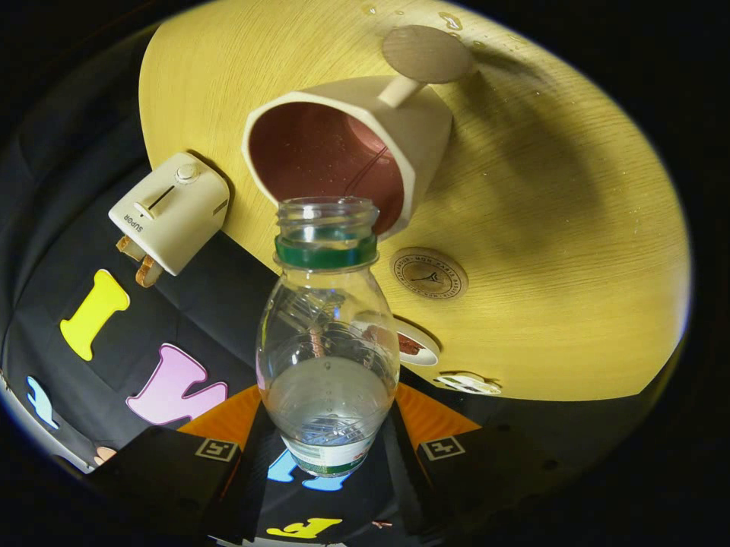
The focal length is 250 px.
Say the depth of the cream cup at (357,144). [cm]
Around 16.0 cm.
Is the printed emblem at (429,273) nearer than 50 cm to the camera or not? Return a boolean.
true
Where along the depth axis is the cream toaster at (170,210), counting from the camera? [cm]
Its depth is about 24.2 cm.
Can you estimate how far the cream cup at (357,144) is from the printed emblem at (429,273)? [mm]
182 mm
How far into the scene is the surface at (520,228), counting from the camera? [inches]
Somewhere near 6.9 in.
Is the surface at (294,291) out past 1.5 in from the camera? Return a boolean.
true
